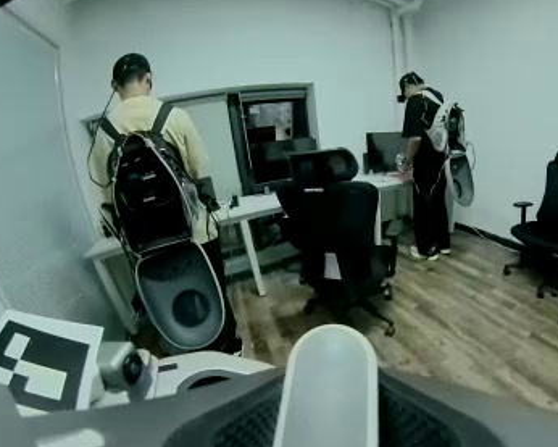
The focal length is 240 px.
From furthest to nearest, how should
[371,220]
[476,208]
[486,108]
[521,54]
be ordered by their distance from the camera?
[476,208] > [486,108] > [521,54] > [371,220]

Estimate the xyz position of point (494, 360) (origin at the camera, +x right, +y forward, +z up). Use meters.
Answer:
(1.172, 0.894, -0.762)

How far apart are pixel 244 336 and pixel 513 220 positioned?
110.03 inches

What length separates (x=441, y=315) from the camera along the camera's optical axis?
1350mm

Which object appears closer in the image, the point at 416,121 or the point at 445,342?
the point at 445,342

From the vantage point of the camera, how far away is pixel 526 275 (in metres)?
1.430

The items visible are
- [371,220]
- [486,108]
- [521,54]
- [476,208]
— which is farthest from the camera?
[476,208]

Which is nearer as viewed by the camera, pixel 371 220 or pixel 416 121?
pixel 371 220

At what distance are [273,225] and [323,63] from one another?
6.217ft

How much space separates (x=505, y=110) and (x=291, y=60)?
218.3cm

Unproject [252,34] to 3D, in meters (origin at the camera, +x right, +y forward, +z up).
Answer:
(-0.328, 2.124, 1.814)

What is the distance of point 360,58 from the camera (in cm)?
240.2

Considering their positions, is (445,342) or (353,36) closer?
(445,342)

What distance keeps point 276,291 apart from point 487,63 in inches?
120.50

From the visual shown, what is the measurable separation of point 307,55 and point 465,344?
9.419 feet

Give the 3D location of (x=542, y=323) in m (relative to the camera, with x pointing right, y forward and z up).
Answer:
(1.726, 0.948, -0.645)

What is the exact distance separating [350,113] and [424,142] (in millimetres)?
1048

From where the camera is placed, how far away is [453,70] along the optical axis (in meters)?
2.059

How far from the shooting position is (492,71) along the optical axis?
1650mm

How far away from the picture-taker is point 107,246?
5.702 feet

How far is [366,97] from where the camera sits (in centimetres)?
253.1

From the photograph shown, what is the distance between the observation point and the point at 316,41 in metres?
2.259

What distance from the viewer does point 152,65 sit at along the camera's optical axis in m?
2.005
